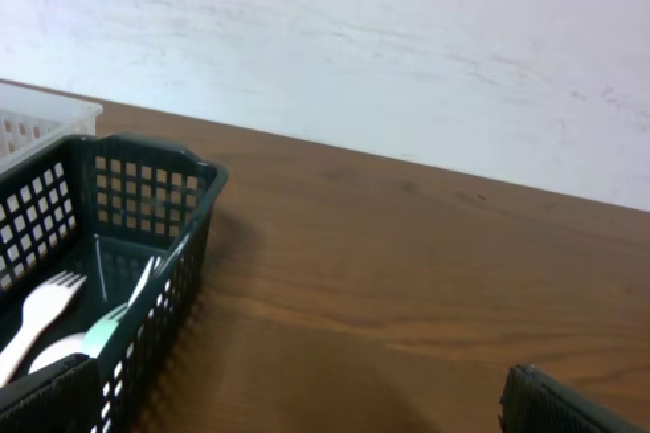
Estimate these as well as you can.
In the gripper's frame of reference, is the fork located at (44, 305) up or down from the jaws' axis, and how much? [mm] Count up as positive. -85
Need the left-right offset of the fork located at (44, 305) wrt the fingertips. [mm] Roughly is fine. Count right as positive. -167
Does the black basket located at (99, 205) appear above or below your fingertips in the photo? above
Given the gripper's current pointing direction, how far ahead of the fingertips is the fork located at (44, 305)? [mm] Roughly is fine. 162
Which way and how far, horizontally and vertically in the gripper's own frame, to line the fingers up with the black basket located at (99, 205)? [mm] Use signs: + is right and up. (-158, -47)
